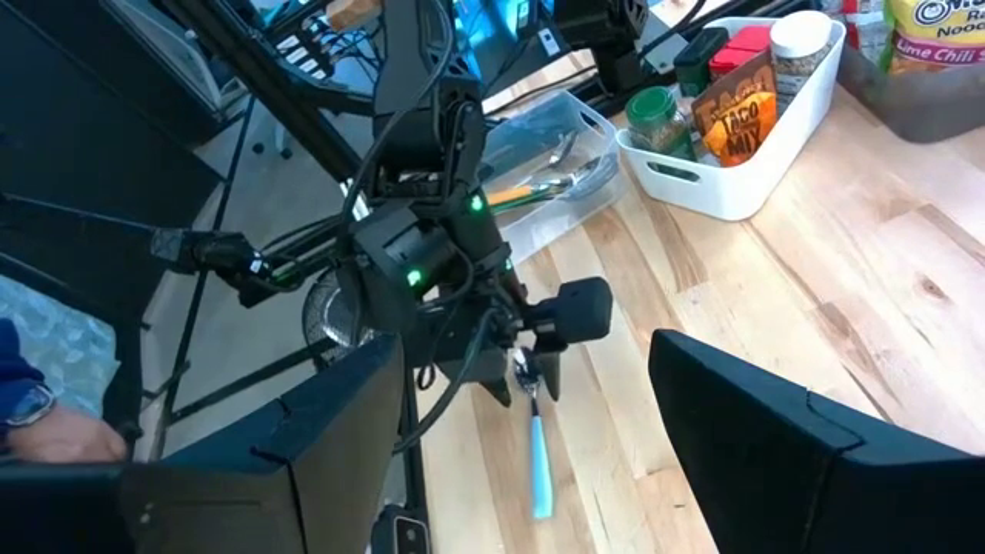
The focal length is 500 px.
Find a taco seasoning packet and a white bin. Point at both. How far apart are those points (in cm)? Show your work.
Taco seasoning packet: at (733, 108), depth ≈ 43.3 cm
White bin: at (727, 193), depth ≈ 44.5 cm
Offset across the image ≈ 7.2 cm
Depth offset = 44.5 - 43.3 = 1.2 cm
Total distance = √(offset across the image² + depth offset²) = √(7.2² + 1.2²) = 7.3 cm
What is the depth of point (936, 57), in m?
0.404
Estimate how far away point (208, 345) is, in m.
2.299
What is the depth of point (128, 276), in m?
2.643
